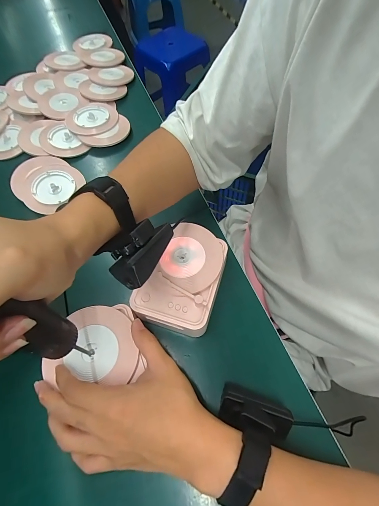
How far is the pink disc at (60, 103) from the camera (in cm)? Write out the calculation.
Opposite edges: (43, 114), (77, 90)
Real span ≈ 9.0 cm
Span in pixels = √((77 - 43)² + (114 - 90)²) = 42 px
Focal length ≈ 270 px
Distance from the camera = focal length · real span / span in pixels = 270 · 9.0 / 42 = 57.9 cm
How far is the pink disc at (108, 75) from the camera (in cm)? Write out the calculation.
Opposite edges: (89, 78), (134, 74)
Real span ≈ 10.6 cm
Span in pixels = √((134 - 89)² + (78 - 74)²) = 45 px
Distance from the camera = focal length · real span / span in pixels = 270 · 10.6 / 45 = 63.6 cm
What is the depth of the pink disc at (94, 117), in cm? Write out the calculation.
Opposite edges: (68, 129), (116, 109)
Real span ≈ 10.4 cm
Span in pixels = √((116 - 68)² + (129 - 109)²) = 52 px
Distance from the camera = focal length · real span / span in pixels = 270 · 10.4 / 52 = 54.0 cm
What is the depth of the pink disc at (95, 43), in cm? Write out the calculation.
Opposite edges: (72, 46), (111, 38)
Real span ≈ 10.7 cm
Span in pixels = √((111 - 72)² + (46 - 38)²) = 40 px
Distance from the camera = focal length · real span / span in pixels = 270 · 10.7 / 40 = 72.2 cm
